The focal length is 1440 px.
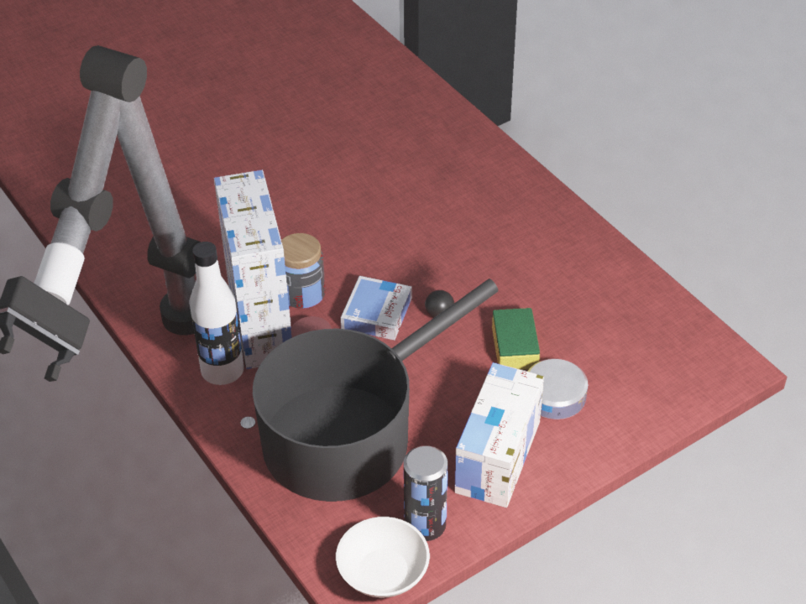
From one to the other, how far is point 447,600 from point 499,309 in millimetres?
851

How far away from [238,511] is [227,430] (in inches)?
36.65

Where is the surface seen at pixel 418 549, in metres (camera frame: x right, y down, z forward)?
(0.019, 0.306, 1.775)

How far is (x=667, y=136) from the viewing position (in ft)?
11.840

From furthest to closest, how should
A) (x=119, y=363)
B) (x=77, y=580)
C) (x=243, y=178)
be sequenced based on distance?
(x=119, y=363)
(x=77, y=580)
(x=243, y=178)

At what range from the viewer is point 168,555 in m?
2.757

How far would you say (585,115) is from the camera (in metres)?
3.669

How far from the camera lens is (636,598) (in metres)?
2.682

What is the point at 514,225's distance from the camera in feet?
7.237

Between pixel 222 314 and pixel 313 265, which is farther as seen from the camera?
pixel 313 265

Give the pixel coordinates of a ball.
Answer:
(437, 302)

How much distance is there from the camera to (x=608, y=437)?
1.918 metres

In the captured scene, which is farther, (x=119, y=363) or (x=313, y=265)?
(x=119, y=363)

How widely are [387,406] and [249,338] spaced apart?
209 millimetres

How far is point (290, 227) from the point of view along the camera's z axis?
7.239ft

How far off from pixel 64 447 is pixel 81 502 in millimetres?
150

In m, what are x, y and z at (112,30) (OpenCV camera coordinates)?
(-0.518, -0.484, 2.566)

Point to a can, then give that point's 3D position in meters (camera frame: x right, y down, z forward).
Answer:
[426, 491], at (0.028, 0.227, 1.725)

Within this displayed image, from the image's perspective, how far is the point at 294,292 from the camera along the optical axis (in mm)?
2058
